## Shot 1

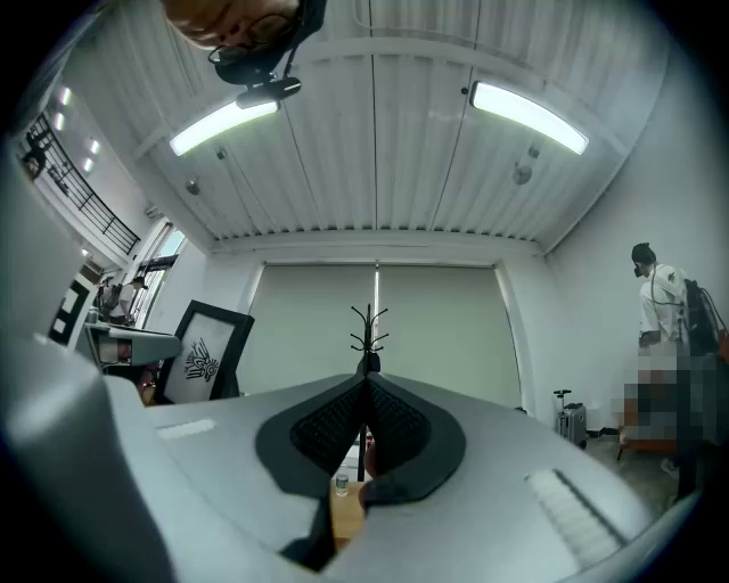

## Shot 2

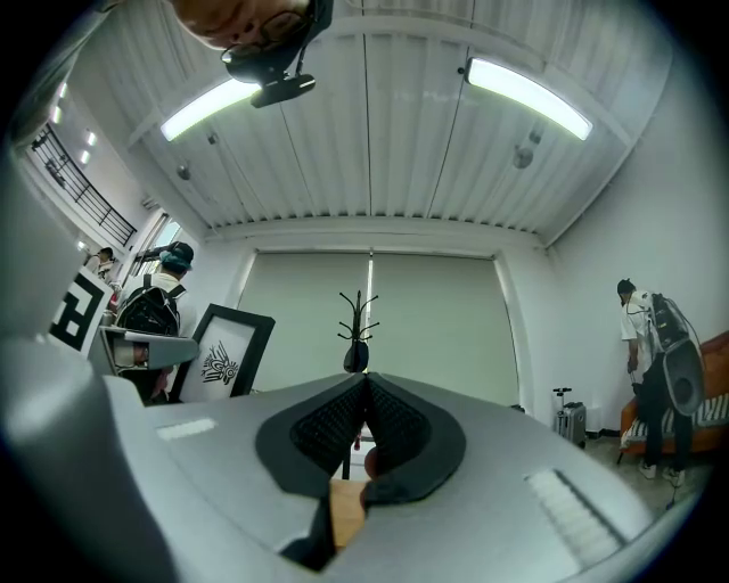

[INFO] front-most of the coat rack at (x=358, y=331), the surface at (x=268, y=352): the coat rack at (x=358, y=331)
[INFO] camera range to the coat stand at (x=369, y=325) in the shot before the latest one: 1.45 metres
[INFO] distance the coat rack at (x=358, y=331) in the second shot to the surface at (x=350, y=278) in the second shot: 0.94 metres
